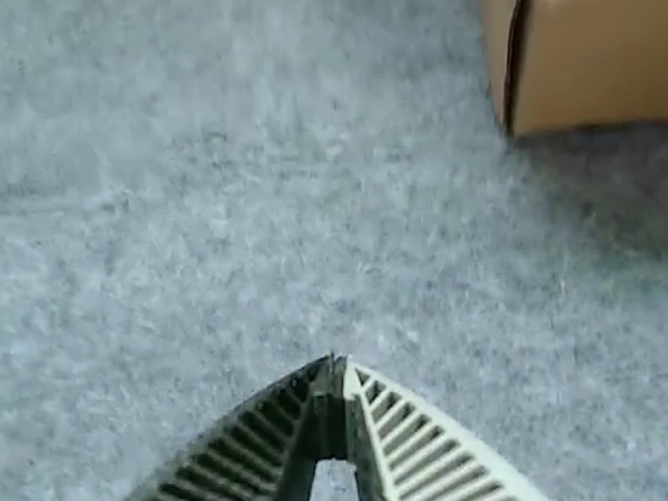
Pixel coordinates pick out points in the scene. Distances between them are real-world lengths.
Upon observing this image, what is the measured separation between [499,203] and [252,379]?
0.286ft

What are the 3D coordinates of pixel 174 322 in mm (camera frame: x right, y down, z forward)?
(-47, 21, 192)

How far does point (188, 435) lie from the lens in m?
0.18

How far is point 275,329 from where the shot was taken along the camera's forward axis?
0.18 metres

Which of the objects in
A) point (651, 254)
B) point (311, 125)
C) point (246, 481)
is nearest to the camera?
point (246, 481)

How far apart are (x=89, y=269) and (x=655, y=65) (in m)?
0.17

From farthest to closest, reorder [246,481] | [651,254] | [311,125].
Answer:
[311,125], [651,254], [246,481]

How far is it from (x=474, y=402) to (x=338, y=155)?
86 mm

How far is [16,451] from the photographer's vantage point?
0.19 meters

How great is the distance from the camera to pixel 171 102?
22.2cm

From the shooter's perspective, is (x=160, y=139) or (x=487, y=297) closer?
(x=487, y=297)

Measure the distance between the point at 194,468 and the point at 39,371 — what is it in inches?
4.74

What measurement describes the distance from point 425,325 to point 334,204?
0.05 m

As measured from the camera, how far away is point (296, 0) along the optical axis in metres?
0.23

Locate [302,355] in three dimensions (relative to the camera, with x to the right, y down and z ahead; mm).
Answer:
(-9, 29, 181)

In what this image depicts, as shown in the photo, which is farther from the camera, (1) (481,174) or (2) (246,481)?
(1) (481,174)

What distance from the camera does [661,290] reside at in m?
0.17

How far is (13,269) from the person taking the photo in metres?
0.21

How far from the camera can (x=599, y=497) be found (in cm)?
15.5

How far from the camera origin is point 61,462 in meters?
0.18

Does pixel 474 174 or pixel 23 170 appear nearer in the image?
pixel 474 174

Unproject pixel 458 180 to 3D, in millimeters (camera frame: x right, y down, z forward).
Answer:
(37, -21, 193)

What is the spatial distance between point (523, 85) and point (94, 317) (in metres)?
0.14
